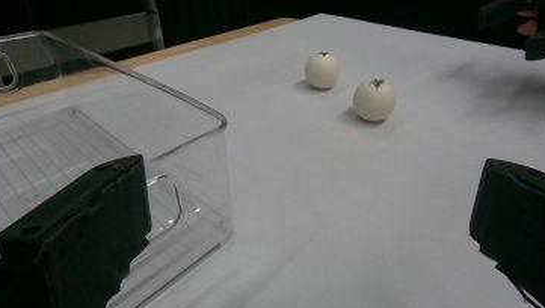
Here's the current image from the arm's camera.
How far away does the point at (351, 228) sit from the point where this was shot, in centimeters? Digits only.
20.5

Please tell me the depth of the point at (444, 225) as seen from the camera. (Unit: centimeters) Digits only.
20.7

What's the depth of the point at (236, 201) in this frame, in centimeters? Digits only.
22.5

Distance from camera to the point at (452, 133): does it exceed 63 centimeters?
No

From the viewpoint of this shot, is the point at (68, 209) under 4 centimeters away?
No

